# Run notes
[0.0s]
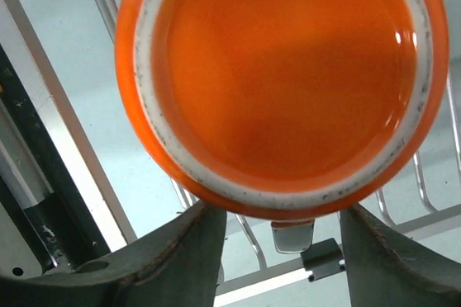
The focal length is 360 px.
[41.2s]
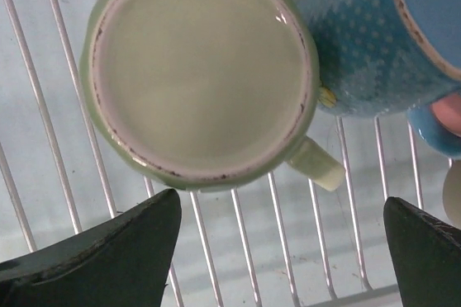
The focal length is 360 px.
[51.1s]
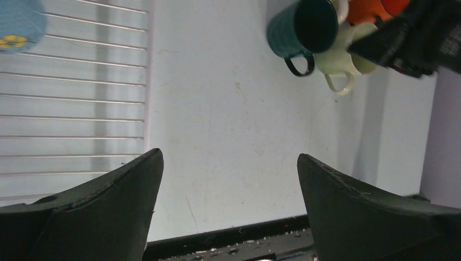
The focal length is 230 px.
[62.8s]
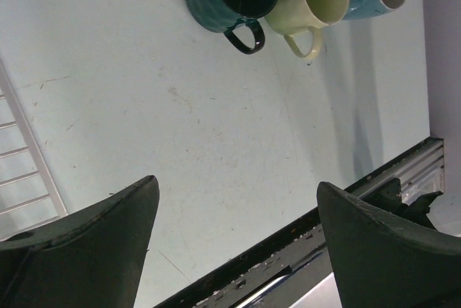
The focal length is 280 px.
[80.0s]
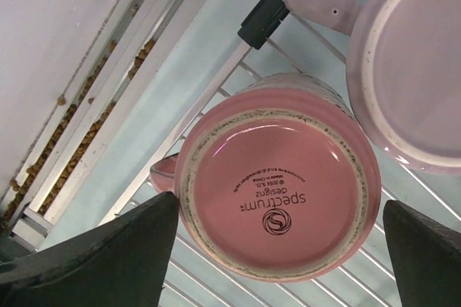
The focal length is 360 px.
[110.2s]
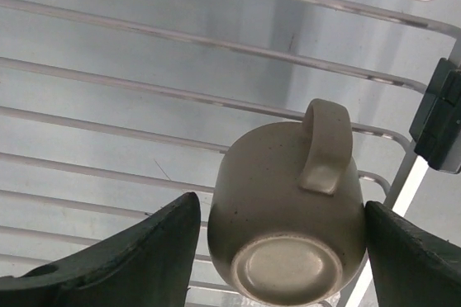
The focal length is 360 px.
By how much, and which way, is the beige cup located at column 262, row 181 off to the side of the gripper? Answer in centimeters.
left: 0.6cm
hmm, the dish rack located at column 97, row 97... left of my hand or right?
left
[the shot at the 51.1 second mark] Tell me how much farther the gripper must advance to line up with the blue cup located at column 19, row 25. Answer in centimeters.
19.4cm
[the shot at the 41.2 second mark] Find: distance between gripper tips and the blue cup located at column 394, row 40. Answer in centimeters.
7.8cm
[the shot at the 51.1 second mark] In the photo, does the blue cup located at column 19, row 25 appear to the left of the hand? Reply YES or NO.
YES
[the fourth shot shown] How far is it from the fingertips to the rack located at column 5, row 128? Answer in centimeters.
26.5cm
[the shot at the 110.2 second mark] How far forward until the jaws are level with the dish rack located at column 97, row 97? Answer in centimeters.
7.3cm
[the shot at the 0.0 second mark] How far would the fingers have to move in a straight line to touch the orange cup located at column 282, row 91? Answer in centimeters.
7.2cm
